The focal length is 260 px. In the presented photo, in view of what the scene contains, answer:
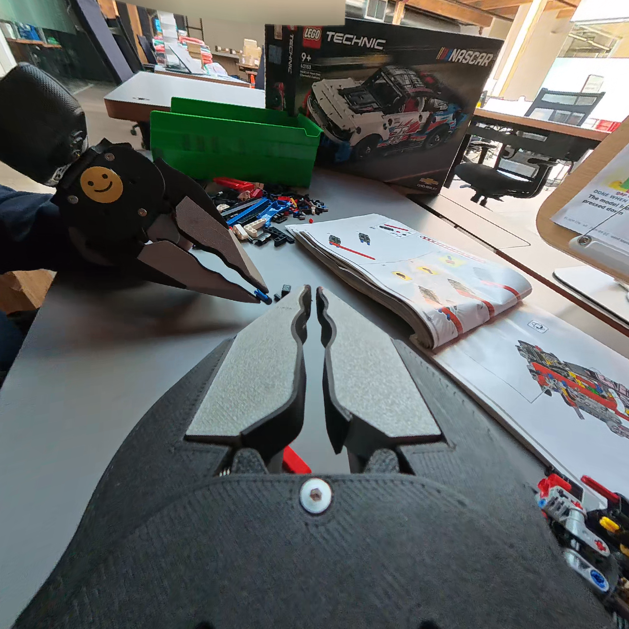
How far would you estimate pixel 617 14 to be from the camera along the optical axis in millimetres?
4063

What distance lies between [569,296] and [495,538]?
0.456m

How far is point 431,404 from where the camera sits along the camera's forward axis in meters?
0.072

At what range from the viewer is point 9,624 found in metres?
0.107

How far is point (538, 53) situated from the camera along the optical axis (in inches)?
182.96

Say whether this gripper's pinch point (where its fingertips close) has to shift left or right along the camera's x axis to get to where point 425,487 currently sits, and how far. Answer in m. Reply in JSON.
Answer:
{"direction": "right", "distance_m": 0.022}

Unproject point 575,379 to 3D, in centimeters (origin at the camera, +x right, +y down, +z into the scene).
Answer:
(23.7, 5.9, 24.0)

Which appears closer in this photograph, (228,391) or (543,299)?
(228,391)

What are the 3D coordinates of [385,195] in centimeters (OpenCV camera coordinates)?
(15.7, -26.5, 58.5)

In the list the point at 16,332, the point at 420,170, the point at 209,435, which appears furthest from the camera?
the point at 420,170

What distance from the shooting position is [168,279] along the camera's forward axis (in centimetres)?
21.3

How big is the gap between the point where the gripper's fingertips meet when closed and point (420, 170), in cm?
62.0

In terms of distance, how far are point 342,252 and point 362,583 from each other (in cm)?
31.3

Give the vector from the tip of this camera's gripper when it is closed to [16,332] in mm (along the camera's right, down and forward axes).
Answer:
(-251, 29, 70)

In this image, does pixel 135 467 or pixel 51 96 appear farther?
pixel 51 96

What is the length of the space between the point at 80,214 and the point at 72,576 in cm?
22.5

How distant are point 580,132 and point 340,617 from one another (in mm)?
1945

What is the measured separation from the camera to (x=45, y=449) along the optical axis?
0.152 meters

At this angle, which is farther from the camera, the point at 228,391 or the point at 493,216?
the point at 493,216

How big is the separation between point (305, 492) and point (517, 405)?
0.231 meters

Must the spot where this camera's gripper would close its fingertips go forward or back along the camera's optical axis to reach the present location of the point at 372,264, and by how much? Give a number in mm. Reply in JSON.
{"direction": "forward", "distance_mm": 155}

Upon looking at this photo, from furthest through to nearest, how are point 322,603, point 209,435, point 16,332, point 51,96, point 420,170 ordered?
point 420,170 > point 16,332 > point 51,96 > point 209,435 > point 322,603

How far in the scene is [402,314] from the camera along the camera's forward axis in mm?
255

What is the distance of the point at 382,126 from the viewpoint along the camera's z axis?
592mm

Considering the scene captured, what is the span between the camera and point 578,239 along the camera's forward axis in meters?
0.311

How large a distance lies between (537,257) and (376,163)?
0.401m

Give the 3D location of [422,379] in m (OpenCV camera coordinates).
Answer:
(0.033, 0.020, 0.080)
